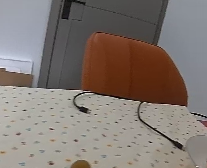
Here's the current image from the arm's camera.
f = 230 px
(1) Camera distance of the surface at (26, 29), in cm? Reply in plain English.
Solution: Looking through the camera, the surface at (26, 29) is about 159.5 cm away.
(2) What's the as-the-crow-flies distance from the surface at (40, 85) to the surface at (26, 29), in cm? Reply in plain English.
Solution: From the surface at (40, 85) to the surface at (26, 29) it is 45.1 cm.
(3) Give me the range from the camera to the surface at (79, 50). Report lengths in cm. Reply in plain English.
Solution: Looking through the camera, the surface at (79, 50) is about 174.0 cm away.
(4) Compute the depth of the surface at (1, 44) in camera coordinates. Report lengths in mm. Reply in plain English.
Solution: Relative to the camera, the surface at (1, 44) sits at a depth of 1572 mm.
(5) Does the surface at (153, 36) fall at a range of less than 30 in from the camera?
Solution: no
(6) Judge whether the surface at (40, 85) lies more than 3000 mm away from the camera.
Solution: no
